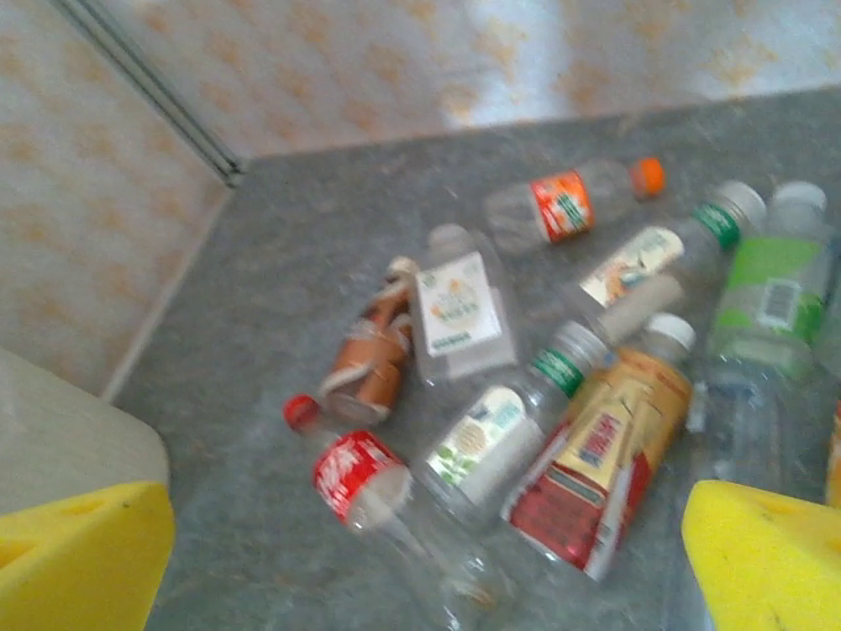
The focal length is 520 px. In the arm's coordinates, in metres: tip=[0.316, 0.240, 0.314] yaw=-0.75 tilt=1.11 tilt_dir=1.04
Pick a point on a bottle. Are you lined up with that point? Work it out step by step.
Bottle: pixel (535, 213)
Where the gripper would land if it went straight down: (617, 621)
Offset right in the picture ≈ -0.001 m
Offset up in the picture ≈ 0.303 m
Picture right, in the arm's axes = (cos(yaw), sin(yaw)) = (cos(-0.75), sin(-0.75)) = (0.732, -0.682)
Picture up, in the arm's axes = (-sin(yaw), cos(yaw)) = (0.682, 0.732)
Move = offset right × picture right + offset up × picture up = -0.001 × (0.732, -0.682) + 0.303 × (0.682, 0.732) = (0.206, 0.222) m
Target = tip + move = (0.316, 0.240) + (0.206, 0.222) = (0.522, 0.462) m
Distance to move = √(0.206² + 0.222²) = 0.303 m
Lined up (within 0.02 m)? 0.303 ≥ 0.02, so no
